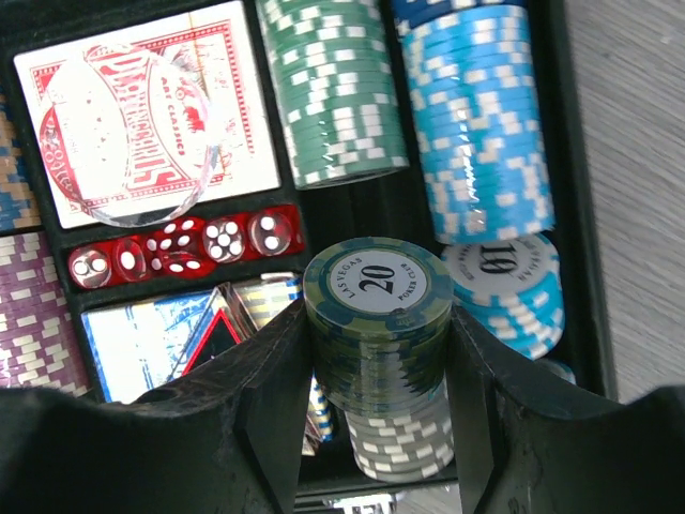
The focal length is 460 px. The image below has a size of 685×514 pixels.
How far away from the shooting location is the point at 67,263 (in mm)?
192

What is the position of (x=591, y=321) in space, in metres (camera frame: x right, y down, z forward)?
(0.084, 0.022, 0.147)

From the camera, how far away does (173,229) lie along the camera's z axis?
0.180 meters

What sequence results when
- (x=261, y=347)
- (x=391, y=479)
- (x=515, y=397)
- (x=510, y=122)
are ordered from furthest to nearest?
1. (x=391, y=479)
2. (x=510, y=122)
3. (x=261, y=347)
4. (x=515, y=397)

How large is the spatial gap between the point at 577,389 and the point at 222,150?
0.140 meters

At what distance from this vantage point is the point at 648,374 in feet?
0.588

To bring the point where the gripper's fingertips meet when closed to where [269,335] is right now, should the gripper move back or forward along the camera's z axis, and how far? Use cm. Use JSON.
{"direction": "back", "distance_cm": 3.8}

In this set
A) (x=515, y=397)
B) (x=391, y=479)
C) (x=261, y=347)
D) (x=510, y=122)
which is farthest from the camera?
(x=391, y=479)

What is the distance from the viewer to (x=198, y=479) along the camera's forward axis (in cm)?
6.1

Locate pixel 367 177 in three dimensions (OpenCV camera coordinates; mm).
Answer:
(9, -28, 160)

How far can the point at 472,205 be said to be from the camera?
13.8cm

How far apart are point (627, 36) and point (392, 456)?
0.174 m

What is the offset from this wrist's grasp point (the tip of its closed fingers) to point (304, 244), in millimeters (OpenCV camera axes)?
(-25, -22, 22)

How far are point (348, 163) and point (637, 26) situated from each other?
0.402 feet

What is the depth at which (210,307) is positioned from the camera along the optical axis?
0.176m

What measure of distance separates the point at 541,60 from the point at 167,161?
132mm

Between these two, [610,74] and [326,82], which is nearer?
[326,82]

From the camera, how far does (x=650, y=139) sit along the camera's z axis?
0.165 m

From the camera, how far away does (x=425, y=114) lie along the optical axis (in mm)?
142

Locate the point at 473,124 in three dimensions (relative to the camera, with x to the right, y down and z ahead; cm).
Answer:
(3.9, -3.9, 13.3)

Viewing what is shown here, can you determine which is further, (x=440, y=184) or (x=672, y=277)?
(x=672, y=277)

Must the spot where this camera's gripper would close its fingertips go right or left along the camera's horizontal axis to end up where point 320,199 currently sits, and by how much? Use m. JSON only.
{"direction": "left", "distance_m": 0.020}

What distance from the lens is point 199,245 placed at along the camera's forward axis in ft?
0.589

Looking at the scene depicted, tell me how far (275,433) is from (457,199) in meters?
0.085

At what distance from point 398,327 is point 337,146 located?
0.200 feet

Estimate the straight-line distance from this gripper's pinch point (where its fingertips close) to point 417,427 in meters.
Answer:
0.042
